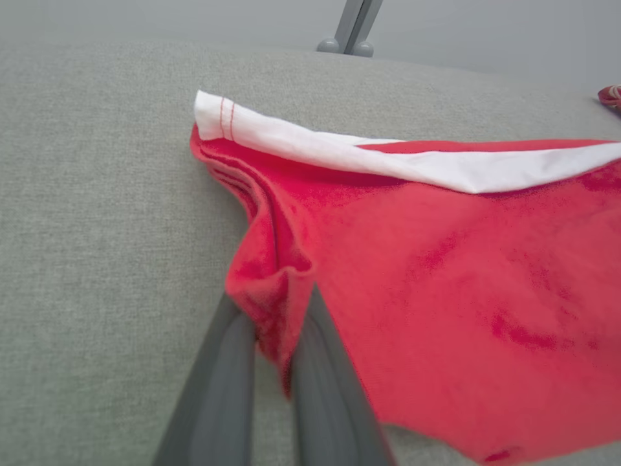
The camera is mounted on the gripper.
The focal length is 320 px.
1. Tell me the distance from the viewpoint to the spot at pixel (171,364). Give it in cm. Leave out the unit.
12.1
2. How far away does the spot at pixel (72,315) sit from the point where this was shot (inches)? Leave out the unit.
4.7
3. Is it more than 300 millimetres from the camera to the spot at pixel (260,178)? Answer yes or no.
No
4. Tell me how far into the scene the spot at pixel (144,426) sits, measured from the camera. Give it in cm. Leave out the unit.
10.9
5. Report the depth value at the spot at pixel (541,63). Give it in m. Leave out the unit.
0.682
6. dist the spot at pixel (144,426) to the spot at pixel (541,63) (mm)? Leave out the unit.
900
